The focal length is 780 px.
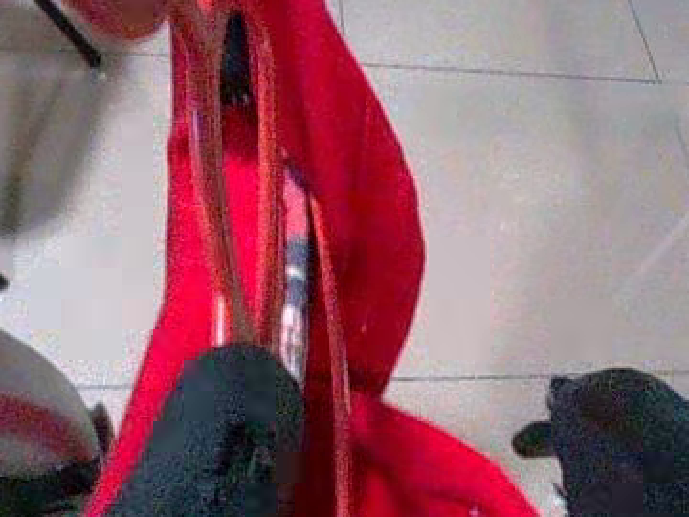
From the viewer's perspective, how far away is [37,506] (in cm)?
47.4

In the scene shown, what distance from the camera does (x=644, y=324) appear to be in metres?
1.031

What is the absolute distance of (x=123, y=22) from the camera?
3.32 inches

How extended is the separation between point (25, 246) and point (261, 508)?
1.009m

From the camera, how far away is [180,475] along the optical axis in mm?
66

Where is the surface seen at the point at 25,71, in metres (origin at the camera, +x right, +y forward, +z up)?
(-0.465, 1.159, 0.270)

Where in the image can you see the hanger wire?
(257, 282)

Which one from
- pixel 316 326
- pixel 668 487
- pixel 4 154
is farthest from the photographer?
pixel 4 154

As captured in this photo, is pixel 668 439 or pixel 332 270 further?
pixel 332 270

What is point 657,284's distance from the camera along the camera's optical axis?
1070 mm

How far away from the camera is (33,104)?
3.699 feet

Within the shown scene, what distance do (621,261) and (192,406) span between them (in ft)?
3.560

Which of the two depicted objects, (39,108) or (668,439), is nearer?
(668,439)

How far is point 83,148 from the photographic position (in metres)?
1.093

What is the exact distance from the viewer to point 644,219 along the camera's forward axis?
3.710 ft

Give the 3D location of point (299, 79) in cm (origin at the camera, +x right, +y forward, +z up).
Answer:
(-1.0, 17.0, 3.8)

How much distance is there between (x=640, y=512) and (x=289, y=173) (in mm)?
103

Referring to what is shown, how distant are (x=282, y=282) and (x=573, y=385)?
0.064 metres
